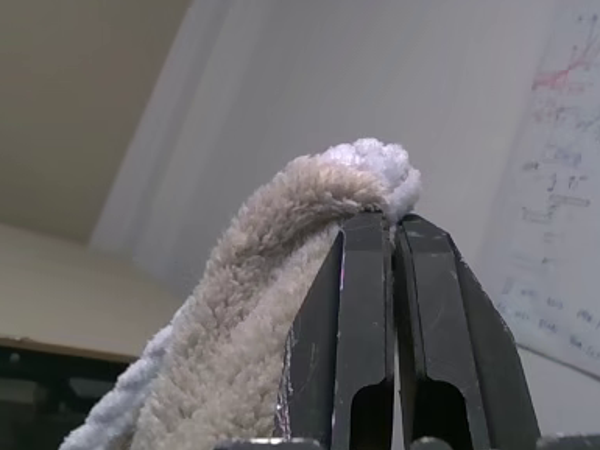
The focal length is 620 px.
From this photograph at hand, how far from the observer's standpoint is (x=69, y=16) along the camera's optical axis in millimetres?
2108

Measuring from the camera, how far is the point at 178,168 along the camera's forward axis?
7.826ft

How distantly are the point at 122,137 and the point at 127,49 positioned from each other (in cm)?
33.1

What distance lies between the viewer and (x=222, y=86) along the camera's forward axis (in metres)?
2.39

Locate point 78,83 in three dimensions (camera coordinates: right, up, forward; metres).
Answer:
(-0.786, 0.506, 2.178)

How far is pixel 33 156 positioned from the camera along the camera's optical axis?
7.035ft

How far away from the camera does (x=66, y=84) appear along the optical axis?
215.4 centimetres

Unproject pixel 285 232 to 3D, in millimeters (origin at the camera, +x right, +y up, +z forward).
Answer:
(-3, -2, 141)

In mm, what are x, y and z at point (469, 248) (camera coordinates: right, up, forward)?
(396, -54, 1415)

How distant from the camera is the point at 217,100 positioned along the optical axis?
2.39 meters

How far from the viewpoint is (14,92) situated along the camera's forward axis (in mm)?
2064

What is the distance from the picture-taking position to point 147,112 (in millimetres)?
2348

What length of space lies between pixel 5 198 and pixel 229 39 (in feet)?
3.28

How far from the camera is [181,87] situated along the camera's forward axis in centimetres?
241.2

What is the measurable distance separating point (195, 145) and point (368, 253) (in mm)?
2328
